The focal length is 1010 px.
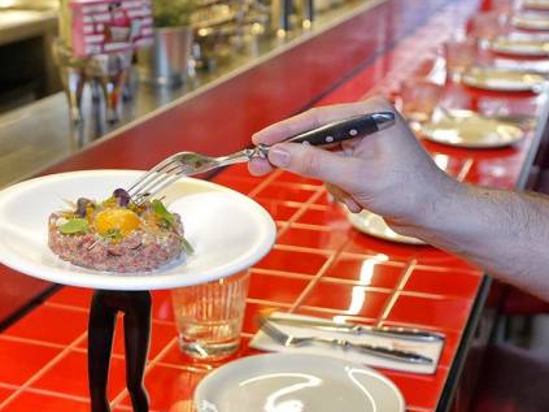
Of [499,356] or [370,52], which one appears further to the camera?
[370,52]

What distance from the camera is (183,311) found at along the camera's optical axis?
5.08 feet

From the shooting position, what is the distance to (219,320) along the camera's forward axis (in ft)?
5.12

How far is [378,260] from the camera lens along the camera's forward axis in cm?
201

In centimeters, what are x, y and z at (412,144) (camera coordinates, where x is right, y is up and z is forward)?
(18, 8, 130)

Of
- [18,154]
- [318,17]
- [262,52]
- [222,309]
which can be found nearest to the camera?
[222,309]

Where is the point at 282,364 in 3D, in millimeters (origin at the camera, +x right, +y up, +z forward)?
(12, -237, 1497)

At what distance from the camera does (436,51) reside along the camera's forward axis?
4450mm

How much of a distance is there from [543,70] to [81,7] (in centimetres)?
245

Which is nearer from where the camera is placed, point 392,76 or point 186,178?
point 186,178

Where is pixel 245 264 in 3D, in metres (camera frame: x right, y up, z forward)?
(-0.03, -0.06, 0.99)

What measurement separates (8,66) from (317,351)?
406 cm

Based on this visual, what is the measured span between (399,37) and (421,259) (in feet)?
9.55

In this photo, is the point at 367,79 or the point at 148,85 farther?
the point at 367,79

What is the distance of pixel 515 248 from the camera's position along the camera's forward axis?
1.39 meters

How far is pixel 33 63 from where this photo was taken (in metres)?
5.13

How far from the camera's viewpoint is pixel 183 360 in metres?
1.56

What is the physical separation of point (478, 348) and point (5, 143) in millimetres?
994

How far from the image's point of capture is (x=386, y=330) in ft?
5.37

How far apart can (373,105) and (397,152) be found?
0.22 ft

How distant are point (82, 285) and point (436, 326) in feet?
3.02

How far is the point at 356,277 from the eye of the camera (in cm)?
193

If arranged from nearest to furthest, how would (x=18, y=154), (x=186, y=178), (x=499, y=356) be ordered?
1. (x=186, y=178)
2. (x=18, y=154)
3. (x=499, y=356)
